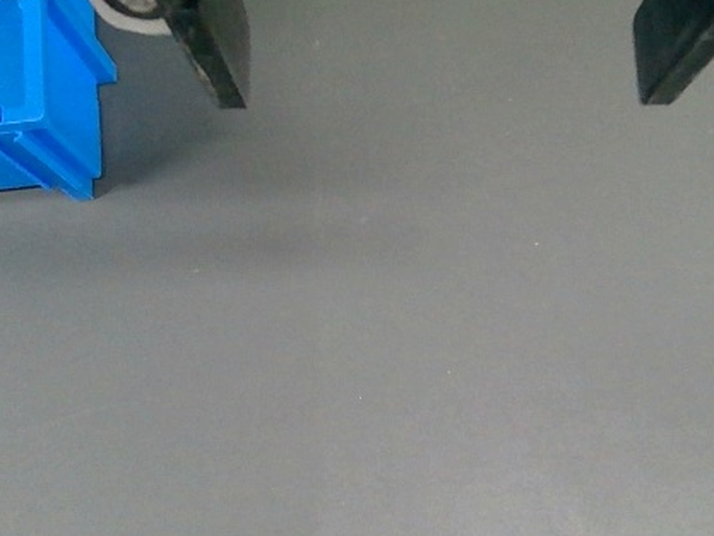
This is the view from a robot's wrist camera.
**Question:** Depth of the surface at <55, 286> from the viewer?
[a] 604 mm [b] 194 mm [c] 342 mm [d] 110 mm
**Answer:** a

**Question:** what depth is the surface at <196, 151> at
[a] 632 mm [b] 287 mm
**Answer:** a

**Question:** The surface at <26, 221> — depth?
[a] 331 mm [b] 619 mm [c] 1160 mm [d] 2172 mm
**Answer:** b

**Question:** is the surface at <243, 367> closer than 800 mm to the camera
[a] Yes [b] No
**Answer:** a

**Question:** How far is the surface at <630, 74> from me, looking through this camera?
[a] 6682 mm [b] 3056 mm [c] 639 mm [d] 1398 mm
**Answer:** c

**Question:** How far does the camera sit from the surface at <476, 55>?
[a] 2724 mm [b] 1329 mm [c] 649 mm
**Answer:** c

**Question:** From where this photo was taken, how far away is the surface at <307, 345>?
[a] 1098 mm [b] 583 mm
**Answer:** b

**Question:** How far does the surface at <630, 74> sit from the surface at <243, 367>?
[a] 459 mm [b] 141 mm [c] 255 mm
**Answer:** a

